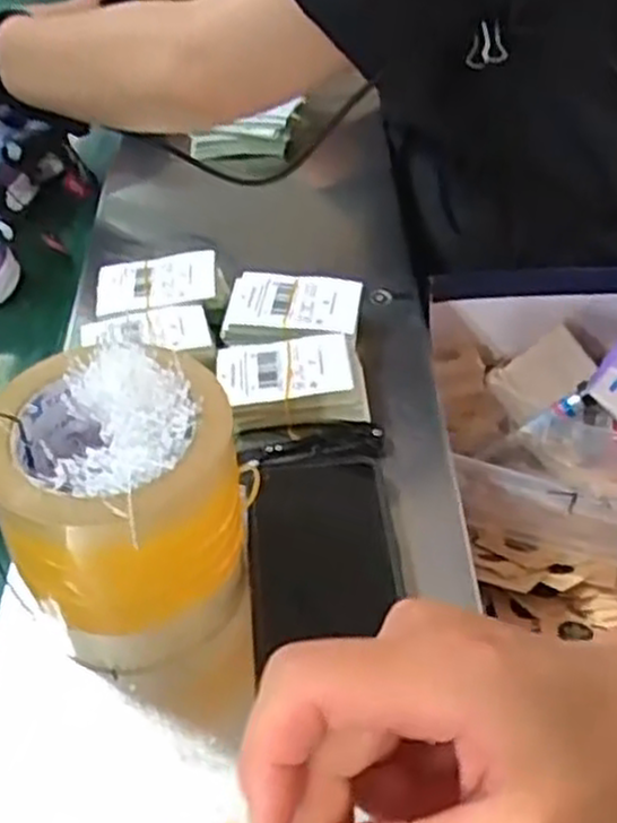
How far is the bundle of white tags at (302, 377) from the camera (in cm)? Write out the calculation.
Edge pixels: (220, 383), (363, 374)
True size ≈ 8.6 cm
Size in pixels = √((363 - 220)² + (383 - 374)²) = 143 px
Focal length ≈ 860 px
Distance = focal length · true size / size in pixels = 860 · 8.6 / 143 = 51.7 cm
